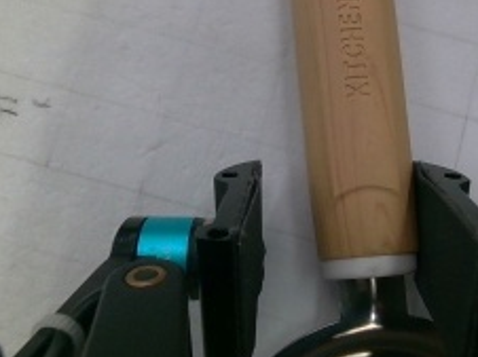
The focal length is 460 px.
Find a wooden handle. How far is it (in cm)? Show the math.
Location: (343, 3)
Edges: (301, 104), (402, 93)
Apparent size = sqrt((402 - 301)**2 + (104 - 93)**2) = 102 px
Real size ~ 2.3 cm
Depth = focal length * real size / apparent size = 460 * 2.3 / 102 = 10.4 cm
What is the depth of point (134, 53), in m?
0.115
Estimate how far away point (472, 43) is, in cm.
11.7
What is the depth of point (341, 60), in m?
0.100
